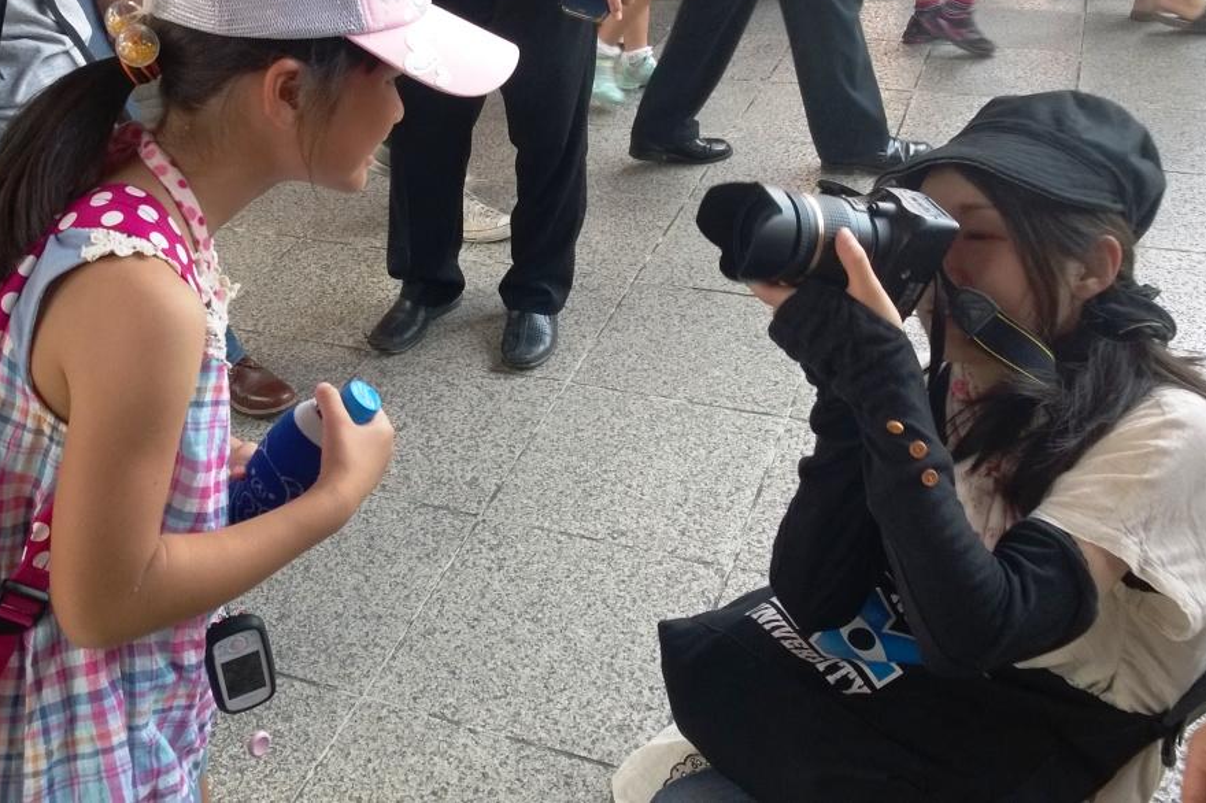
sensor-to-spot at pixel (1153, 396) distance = 1.8 meters
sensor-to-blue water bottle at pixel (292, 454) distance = 1.8 meters
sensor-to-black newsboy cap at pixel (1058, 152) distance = 1.9 meters
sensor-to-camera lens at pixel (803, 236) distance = 1.7 meters
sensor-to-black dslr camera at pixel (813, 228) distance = 1.7 meters
